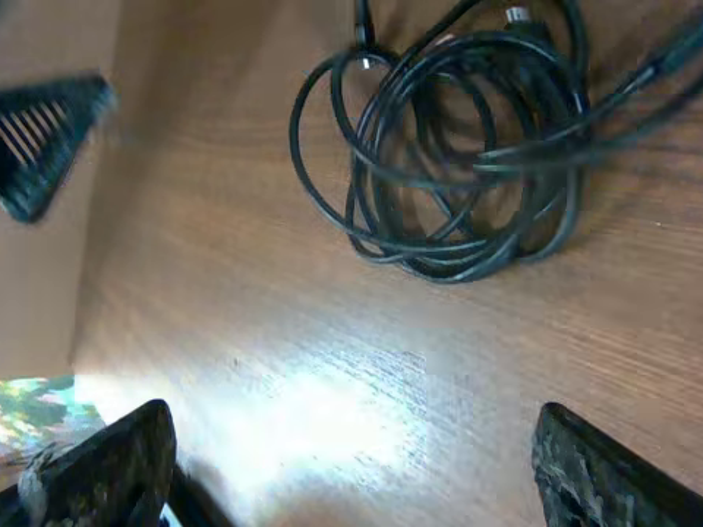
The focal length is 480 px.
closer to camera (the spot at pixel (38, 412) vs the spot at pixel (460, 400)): the spot at pixel (460, 400)
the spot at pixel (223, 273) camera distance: 43.8 cm
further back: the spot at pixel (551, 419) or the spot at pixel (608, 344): the spot at pixel (608, 344)
